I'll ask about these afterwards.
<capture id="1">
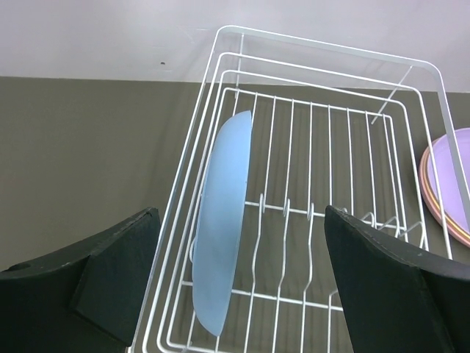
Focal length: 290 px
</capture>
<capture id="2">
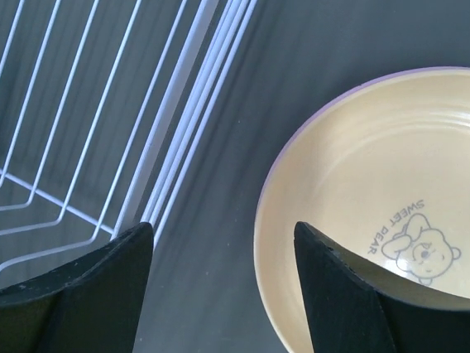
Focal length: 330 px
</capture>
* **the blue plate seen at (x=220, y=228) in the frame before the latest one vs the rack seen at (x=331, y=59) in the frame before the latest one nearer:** the blue plate
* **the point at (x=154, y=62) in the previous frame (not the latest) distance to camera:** 18 inches
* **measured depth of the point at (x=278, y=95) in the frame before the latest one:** 19 inches
